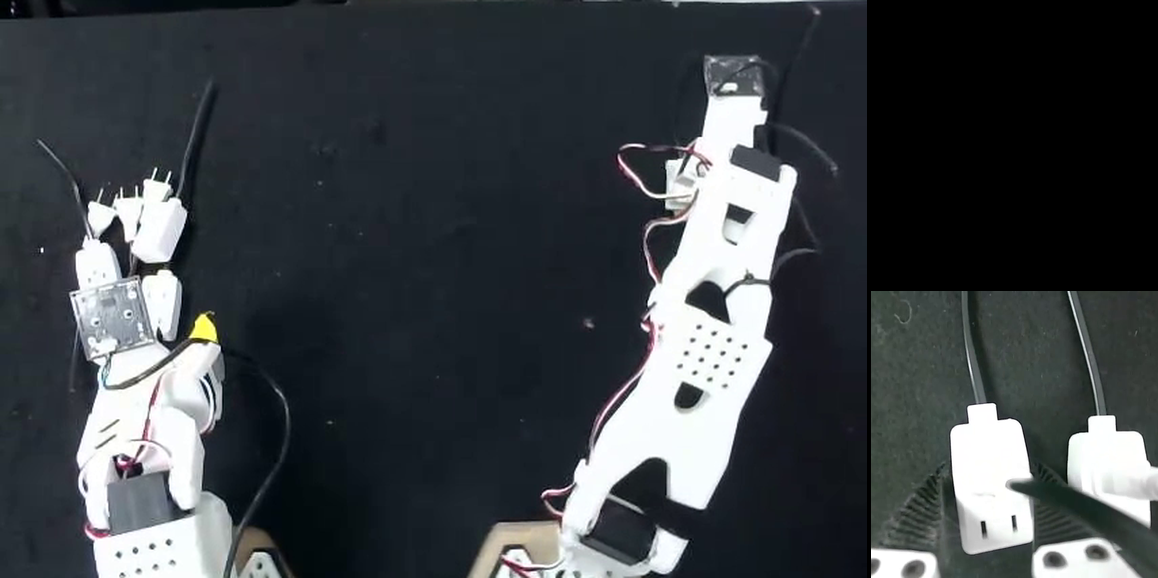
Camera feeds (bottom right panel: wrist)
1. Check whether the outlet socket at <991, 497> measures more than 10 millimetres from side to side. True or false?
True
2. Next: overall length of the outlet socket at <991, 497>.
I'd guess 53 millimetres.
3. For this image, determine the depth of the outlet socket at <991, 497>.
Roughly 99 millimetres.
